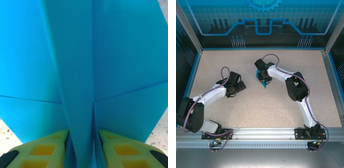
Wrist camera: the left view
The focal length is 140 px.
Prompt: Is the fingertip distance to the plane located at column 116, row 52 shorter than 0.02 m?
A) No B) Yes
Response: A

